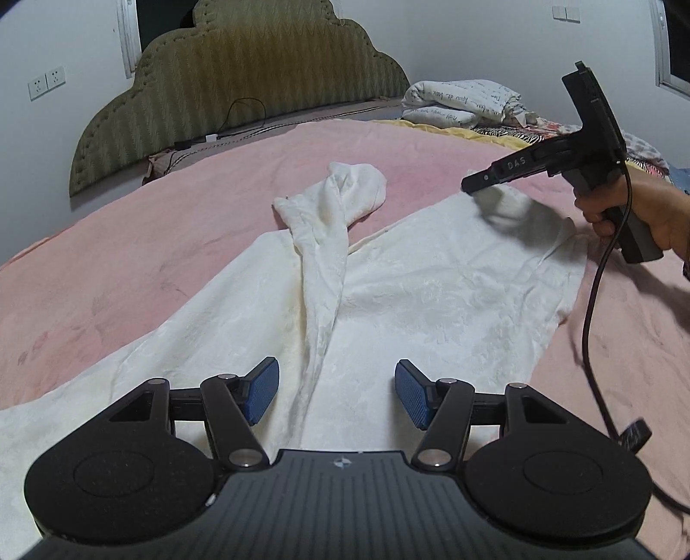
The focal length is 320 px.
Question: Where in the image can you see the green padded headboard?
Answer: (242, 86)

